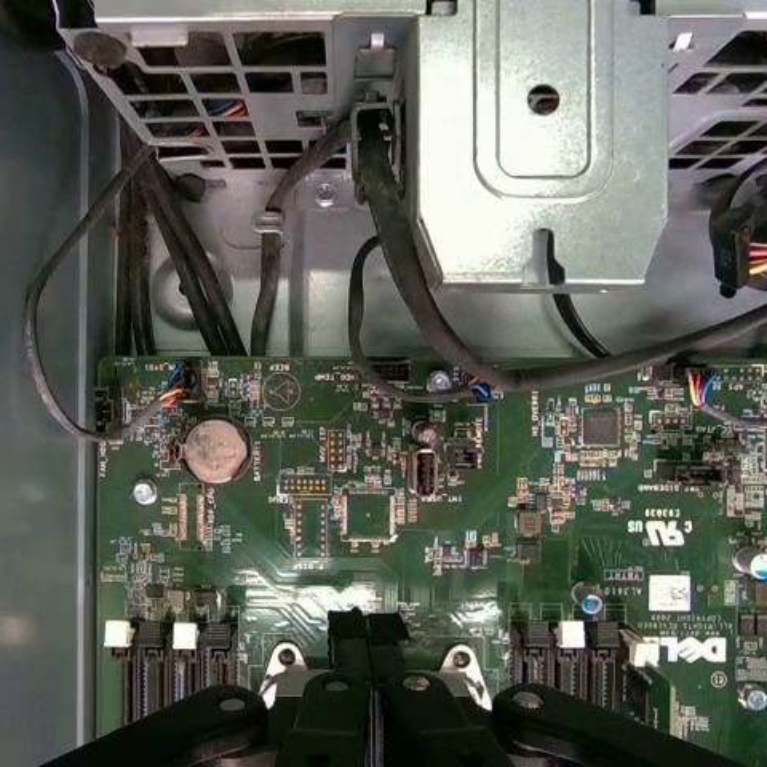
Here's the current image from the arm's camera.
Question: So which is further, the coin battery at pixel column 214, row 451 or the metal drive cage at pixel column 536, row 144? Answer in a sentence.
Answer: For the coin battery at pixel column 214, row 451 versus the metal drive cage at pixel column 536, row 144, the deeper object is the coin battery.

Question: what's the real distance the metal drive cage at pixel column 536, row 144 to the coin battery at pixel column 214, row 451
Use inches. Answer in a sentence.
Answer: Measured point to point, the metal drive cage at pixel column 536, row 144 and the coin battery at pixel column 214, row 451 are 5 inches apart.

